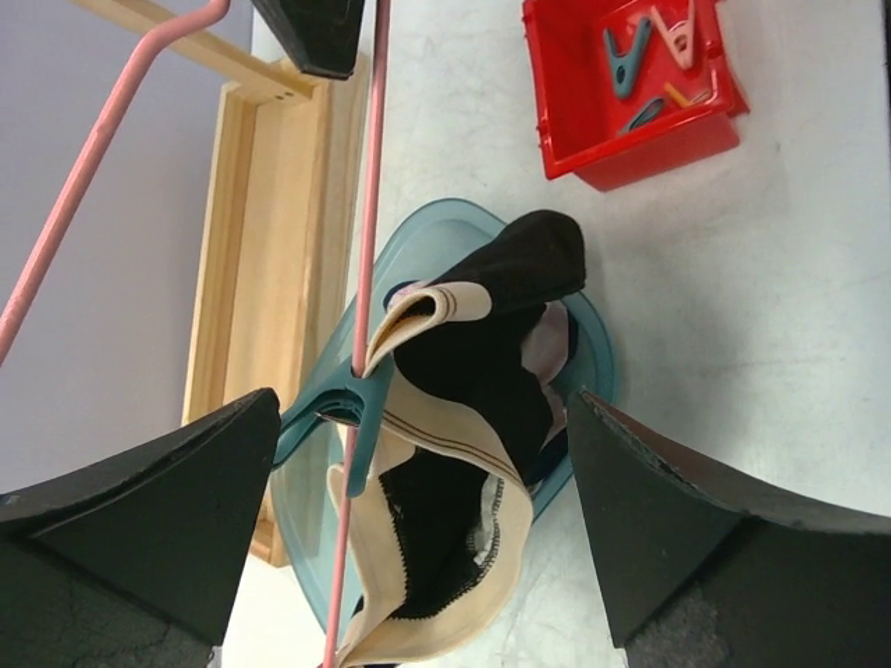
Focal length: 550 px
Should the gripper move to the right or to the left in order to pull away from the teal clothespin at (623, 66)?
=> Left.
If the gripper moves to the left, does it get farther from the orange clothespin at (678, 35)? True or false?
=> True.
